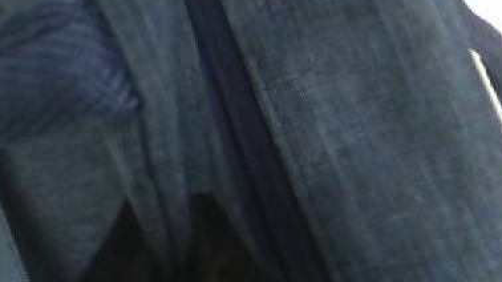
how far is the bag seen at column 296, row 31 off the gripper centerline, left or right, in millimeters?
right 20 mm

